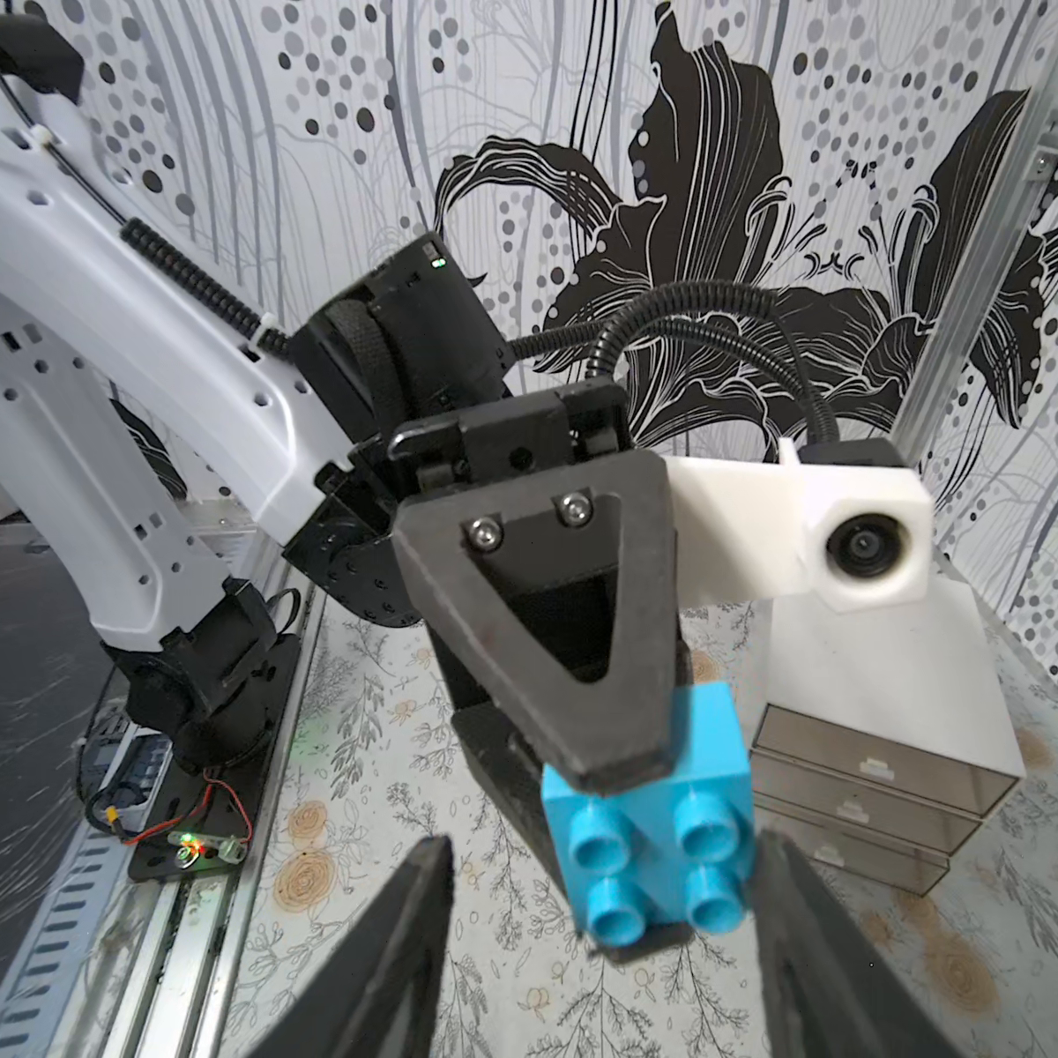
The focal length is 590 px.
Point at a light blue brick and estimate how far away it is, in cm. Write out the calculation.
Pixel: (653, 846)
Edges: (551, 830), (751, 802)
Apparent size = sqrt((751 - 551)^2 + (830 - 802)^2) = 202 px
Physical size: about 3.1 cm
Depth = focal length * physical size / apparent size = 590 * 3.1 / 202 = 9.1 cm
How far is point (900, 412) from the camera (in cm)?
78.6
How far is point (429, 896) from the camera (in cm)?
8.4
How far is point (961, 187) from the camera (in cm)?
62.9
